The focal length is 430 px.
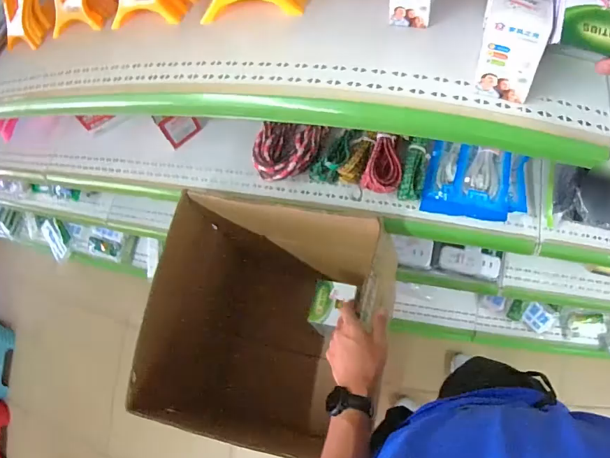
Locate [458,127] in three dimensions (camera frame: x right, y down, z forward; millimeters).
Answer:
(166, -116, 450)

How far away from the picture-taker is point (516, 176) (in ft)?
2.381

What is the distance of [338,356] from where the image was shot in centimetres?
59.5

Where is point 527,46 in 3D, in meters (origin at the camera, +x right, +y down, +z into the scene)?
(0.205, -0.187, 0.355)

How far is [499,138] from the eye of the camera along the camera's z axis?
0.437 meters

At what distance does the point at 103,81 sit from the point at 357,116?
0.423 m

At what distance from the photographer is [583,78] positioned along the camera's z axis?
44.2cm

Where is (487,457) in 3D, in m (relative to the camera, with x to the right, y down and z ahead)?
(0.140, 0.191, 0.296)

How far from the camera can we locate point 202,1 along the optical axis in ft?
2.091

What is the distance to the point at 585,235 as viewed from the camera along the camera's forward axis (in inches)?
27.11

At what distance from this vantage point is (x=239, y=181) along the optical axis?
0.884 meters

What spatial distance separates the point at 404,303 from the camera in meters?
1.386

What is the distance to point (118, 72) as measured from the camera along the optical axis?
1.985ft
